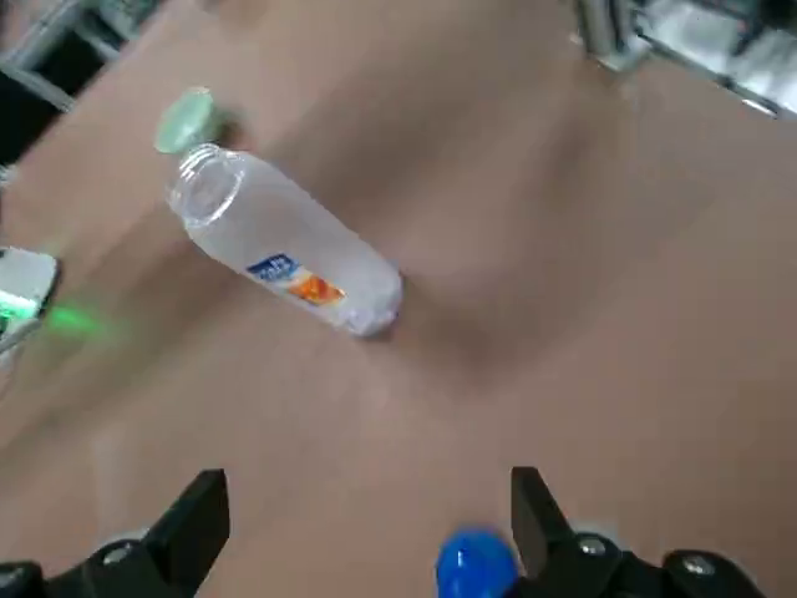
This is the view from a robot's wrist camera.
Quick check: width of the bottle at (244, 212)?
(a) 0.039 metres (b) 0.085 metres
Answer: (b)
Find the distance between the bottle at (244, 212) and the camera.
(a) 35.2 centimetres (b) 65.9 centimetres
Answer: (a)
